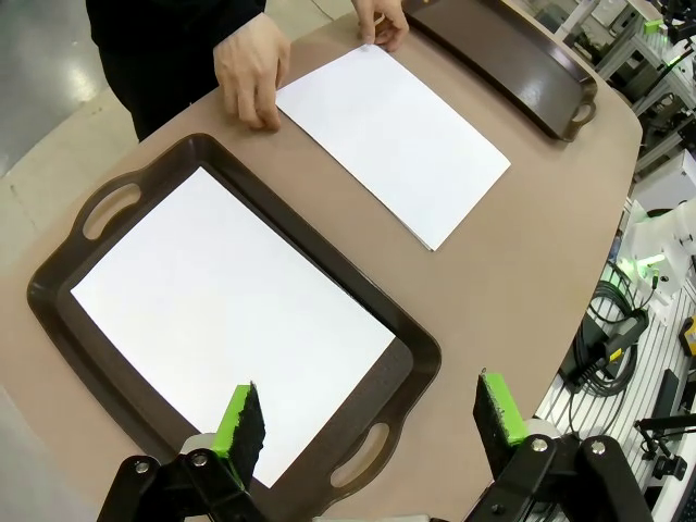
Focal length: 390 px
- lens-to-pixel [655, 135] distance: 74.1 in.
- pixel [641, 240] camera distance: 29.0 in.
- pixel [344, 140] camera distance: 19.5 in.
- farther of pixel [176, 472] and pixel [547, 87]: Pixel [547, 87].
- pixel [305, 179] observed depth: 18.3 in.
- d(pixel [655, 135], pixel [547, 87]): 81.7 in.
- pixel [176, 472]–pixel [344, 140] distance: 18.2 in.
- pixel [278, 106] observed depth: 19.3 in.
